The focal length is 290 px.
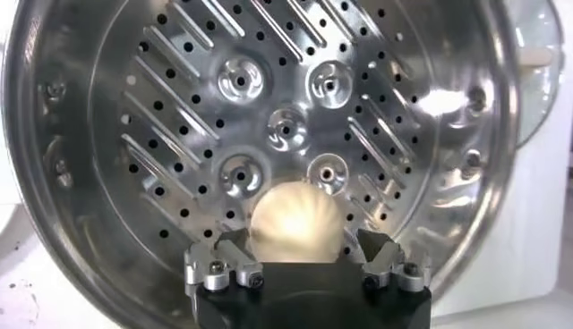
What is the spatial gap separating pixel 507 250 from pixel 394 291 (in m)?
0.51

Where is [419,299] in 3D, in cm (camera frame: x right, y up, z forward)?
(6.3, -6.5, 14.0)

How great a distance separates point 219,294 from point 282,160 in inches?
5.61

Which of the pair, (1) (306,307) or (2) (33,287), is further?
(2) (33,287)

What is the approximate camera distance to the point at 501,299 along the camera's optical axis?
20.43 inches

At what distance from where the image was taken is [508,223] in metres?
0.51

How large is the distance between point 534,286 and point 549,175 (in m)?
0.20

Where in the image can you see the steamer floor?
(135,116)

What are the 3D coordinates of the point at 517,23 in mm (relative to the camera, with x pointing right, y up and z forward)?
(351, 220, 450)

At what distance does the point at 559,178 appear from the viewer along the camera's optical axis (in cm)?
52.4

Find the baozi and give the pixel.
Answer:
(295, 219)

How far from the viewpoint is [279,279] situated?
0.15 metres

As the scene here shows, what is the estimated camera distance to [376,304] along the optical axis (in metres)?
0.14

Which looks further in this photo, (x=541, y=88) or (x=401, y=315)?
(x=541, y=88)

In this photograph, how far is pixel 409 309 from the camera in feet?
0.44

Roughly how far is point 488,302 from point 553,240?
0.583 feet

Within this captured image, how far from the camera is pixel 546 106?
494 millimetres

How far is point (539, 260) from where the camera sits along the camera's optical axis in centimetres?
54.2

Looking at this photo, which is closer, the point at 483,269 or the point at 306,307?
the point at 306,307
